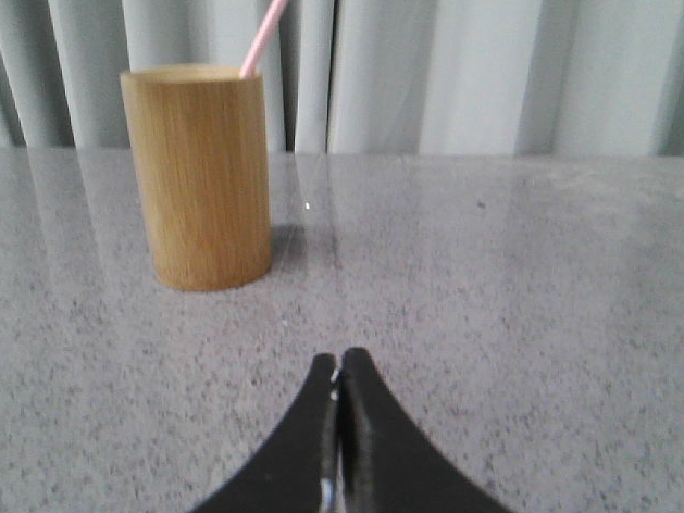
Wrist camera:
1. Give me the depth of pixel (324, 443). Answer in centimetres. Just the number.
8
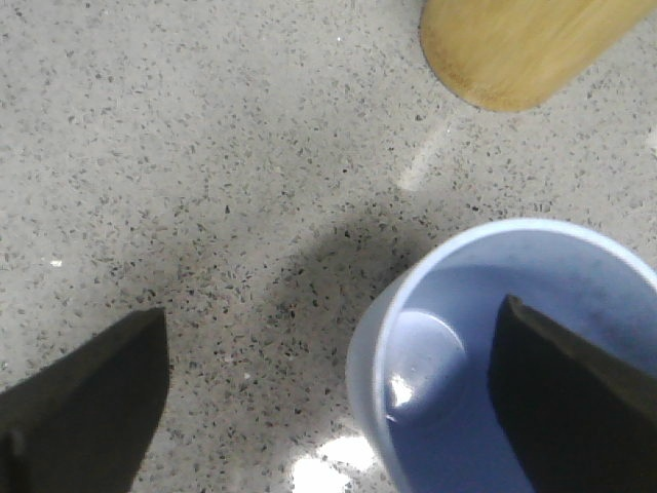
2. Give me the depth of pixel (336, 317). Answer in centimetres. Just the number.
21
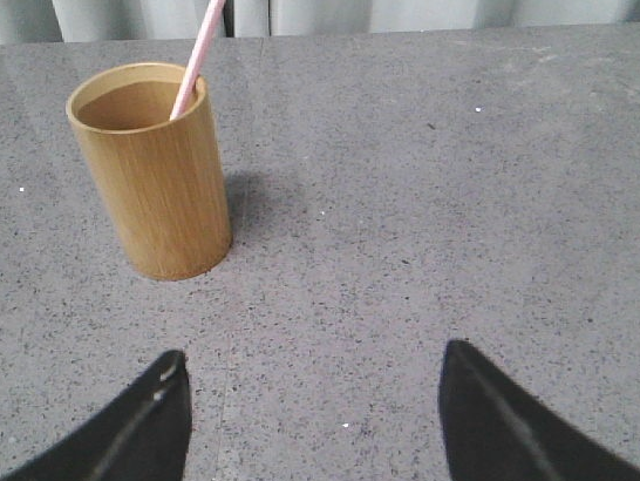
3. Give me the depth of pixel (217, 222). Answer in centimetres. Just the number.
40
